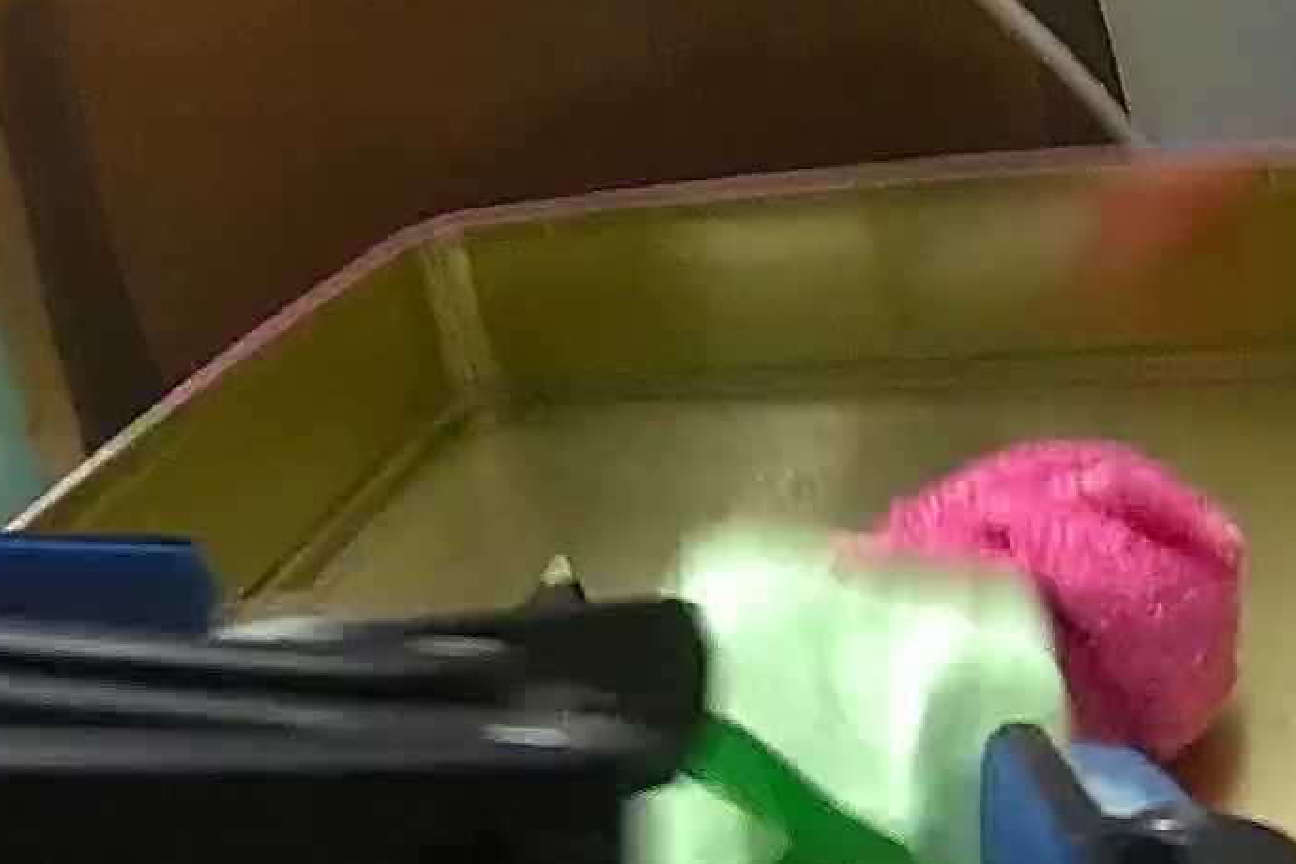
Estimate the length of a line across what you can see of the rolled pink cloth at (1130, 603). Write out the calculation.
True size ~ 6.5 cm
Edge pixels: (969, 463), (1233, 693)
Size in the image = sqrt((1233 - 969)**2 + (693 - 463)**2) = 350 px
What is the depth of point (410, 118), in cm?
43.7
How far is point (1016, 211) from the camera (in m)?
0.37
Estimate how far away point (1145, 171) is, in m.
0.35
